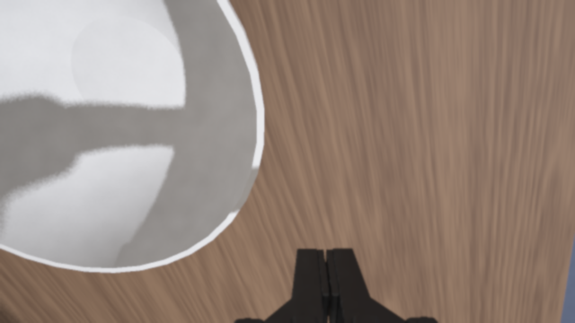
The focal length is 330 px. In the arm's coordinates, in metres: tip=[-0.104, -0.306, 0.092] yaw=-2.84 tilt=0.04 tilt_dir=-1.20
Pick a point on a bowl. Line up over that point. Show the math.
Bowl: at (124, 129)
Going straight down, the gripper lands at: (308, 135)
Offset right in the image ≈ -0.121 m
Offset up in the image ≈ 0.008 m
Image right, in the arm's axes = (cos(yaw), sin(yaw)) = (cos(-2.84), sin(-2.84)) = (-0.955, -0.297)
Image up, in the arm's axes = (-sin(yaw), cos(yaw)) = (0.297, -0.955)
Move = offset right × image right + offset up × image up = -0.121 × (-0.955, -0.297) + 0.008 × (0.297, -0.955) = (0.118, 0.028) m
Target = tip + move = (-0.104, -0.306) + (0.118, 0.028) = (0.014, -0.278) m
Length of the move = √(0.118² + 0.028²) = 0.121 m
Lined up to begin with (within 0.02 m)? 0.121 ≥ 0.02, so no
